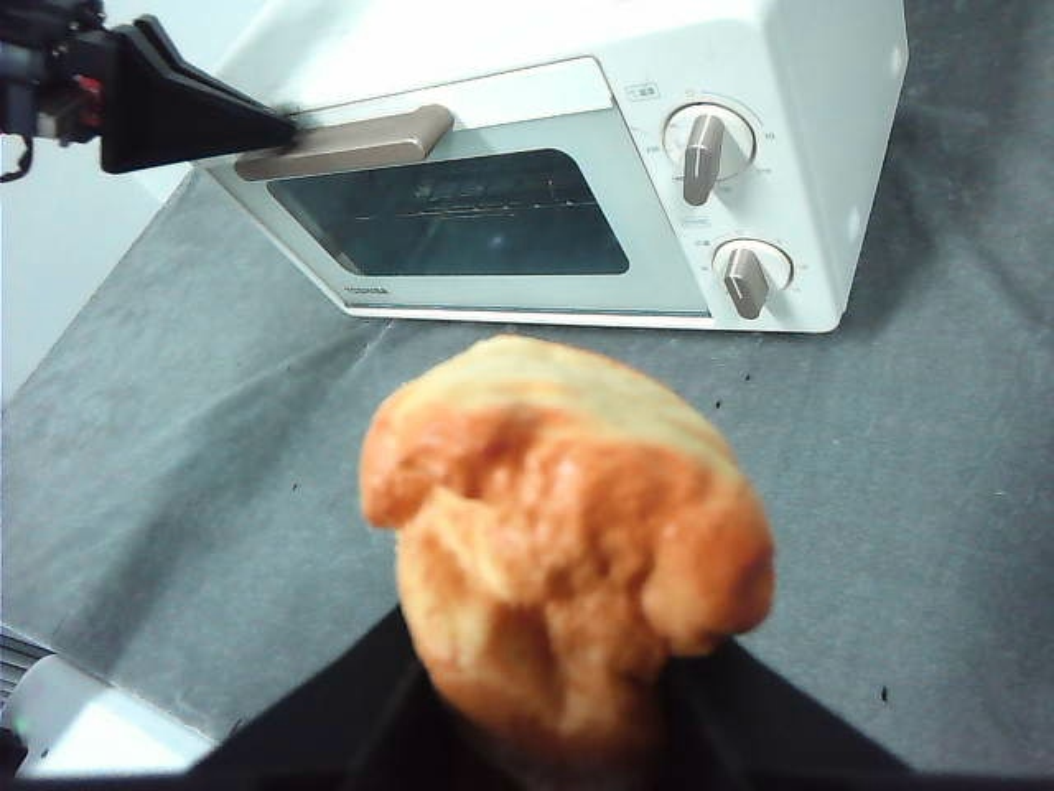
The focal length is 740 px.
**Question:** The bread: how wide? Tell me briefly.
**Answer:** The width across the bread works out to 4.7 cm.

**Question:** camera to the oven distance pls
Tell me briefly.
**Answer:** The oven sits 26.6 cm from the camera.

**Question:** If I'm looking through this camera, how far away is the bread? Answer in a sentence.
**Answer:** From where the picture was taken, the bread is about 7.7 cm away.

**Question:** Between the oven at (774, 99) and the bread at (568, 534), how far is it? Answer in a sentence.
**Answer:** The distance separating the bread and the oven is roughly 23.8 cm.

